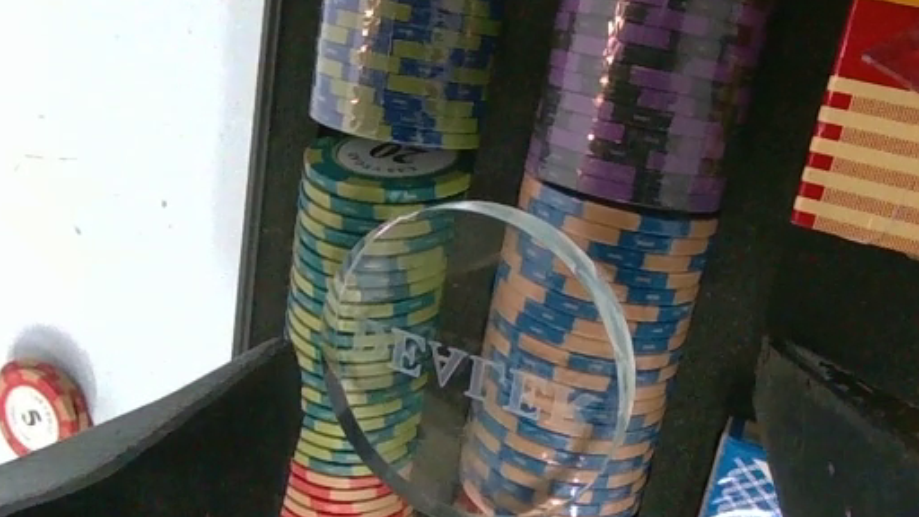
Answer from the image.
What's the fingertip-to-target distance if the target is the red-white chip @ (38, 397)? about 23.0 centimeters
